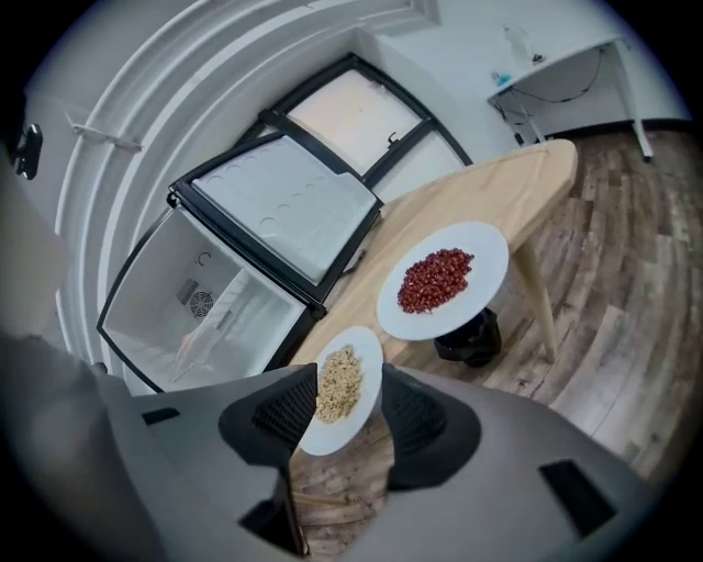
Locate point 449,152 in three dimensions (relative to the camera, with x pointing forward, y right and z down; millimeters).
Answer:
(1024, 814, -1091)

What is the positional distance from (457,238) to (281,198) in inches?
15.62

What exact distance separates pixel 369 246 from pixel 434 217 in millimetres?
239

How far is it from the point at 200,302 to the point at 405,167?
1399mm

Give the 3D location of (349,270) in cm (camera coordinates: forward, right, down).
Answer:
(46.0, -0.2, -3.9)

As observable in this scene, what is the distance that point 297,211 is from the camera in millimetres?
386

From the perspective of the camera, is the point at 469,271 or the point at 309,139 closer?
the point at 469,271

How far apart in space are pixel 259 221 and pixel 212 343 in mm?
437

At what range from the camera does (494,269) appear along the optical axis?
101 millimetres

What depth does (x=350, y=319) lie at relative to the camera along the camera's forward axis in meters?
0.267

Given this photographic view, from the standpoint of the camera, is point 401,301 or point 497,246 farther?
point 401,301

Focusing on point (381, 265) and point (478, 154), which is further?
point (478, 154)

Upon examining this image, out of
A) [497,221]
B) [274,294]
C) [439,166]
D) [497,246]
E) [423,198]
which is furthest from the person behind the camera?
[439,166]

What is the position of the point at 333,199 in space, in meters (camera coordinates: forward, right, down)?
(0.449, -0.050, -0.248)

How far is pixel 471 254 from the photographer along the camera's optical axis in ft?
0.440

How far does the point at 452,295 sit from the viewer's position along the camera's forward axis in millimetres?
124

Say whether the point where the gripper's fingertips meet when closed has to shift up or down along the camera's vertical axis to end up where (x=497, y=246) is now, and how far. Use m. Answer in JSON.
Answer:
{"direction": "up", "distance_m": 0.084}

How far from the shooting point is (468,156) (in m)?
0.970

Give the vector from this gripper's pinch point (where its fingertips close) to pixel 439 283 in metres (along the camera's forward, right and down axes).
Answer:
(0.034, 0.089, -0.054)

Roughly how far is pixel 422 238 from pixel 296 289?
0.264 m

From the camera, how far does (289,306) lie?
55.2cm

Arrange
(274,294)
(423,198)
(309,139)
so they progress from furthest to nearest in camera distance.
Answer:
(309,139), (274,294), (423,198)

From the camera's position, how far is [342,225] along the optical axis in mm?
413

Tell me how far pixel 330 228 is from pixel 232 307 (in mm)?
416

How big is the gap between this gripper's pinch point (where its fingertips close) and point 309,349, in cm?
25.3

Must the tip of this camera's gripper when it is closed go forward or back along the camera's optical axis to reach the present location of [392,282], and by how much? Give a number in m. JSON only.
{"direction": "forward", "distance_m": 0.108}

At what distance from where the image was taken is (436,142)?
99.0 cm
